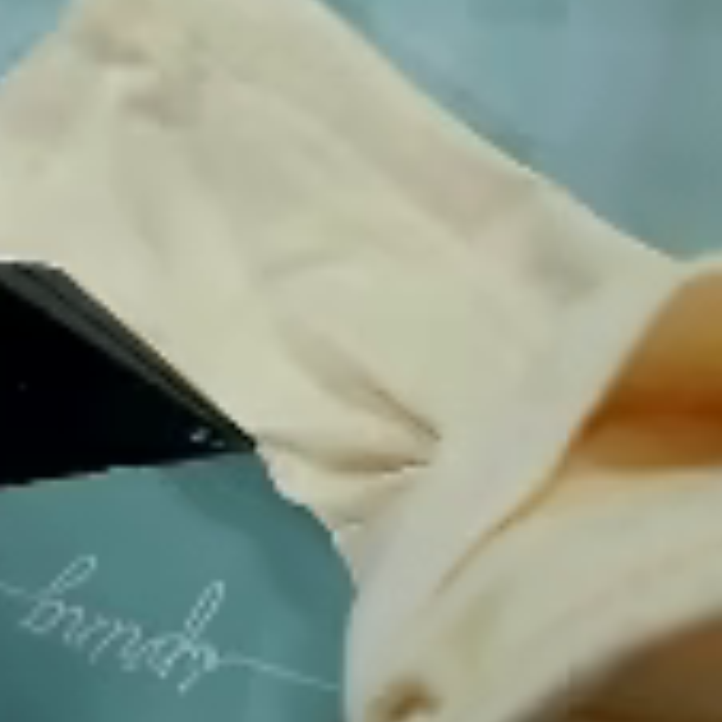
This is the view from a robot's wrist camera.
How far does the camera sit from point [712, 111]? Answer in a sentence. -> The distance from the camera to point [712, 111] comes out to 49 cm.
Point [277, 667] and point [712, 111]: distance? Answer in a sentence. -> The vector from point [277, 667] to point [712, 111] has a length of 25 cm.
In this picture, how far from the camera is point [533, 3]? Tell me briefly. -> The distance between the lens and point [533, 3] is 52 cm.
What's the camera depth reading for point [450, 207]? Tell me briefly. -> Looking through the camera, point [450, 207] is about 52 cm away.
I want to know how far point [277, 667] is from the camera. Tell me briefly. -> The range from the camera to point [277, 667] is 53 cm.
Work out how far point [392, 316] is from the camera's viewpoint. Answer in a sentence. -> The estimated depth of point [392, 316] from the camera is 52 cm.
